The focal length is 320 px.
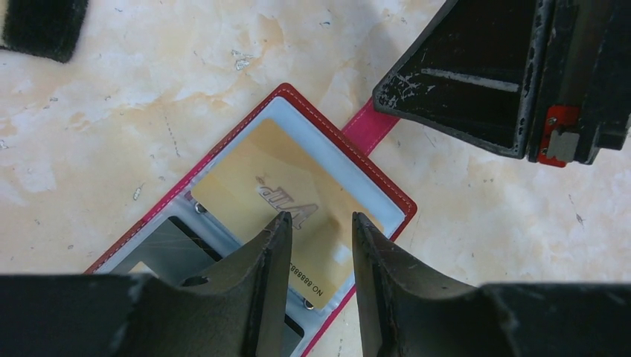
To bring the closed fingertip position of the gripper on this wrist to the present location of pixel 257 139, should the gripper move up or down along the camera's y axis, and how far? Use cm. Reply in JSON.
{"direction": "up", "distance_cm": 3.9}

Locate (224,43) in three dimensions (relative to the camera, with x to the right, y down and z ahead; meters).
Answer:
(-0.053, -0.074, 0.175)

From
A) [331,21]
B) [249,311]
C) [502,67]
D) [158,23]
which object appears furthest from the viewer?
[331,21]

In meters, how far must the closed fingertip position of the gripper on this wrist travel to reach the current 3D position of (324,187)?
0.022

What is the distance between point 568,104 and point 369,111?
0.109 m

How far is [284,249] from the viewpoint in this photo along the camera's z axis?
116 mm

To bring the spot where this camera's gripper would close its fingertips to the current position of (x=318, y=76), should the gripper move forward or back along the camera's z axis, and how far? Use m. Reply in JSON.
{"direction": "forward", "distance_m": 0.037}

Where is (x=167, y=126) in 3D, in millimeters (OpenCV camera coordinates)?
(-77, -26, 161)

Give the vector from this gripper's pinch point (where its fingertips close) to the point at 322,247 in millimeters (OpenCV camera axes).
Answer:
(1, 15, 12)

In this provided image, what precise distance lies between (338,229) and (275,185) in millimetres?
39

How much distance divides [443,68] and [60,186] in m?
0.176

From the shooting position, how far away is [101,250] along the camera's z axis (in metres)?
0.145

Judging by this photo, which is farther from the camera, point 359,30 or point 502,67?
point 359,30

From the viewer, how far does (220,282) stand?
71 millimetres

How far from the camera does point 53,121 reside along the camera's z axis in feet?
0.485

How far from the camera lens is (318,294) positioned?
0.513ft

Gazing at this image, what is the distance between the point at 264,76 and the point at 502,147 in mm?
124

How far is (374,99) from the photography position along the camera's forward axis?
0.545 ft

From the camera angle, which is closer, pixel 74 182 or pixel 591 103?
pixel 591 103

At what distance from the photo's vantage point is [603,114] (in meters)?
0.084

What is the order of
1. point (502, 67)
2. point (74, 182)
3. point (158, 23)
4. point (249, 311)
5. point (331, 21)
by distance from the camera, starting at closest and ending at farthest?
point (249, 311) < point (502, 67) < point (74, 182) < point (158, 23) < point (331, 21)

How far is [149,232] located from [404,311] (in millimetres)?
125

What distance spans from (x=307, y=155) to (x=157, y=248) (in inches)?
3.21

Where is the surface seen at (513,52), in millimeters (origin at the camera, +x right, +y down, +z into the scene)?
(65, -43, 108)

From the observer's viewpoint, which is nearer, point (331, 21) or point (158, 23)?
point (158, 23)

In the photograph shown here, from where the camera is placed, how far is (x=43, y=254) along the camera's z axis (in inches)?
5.48

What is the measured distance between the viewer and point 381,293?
75 millimetres
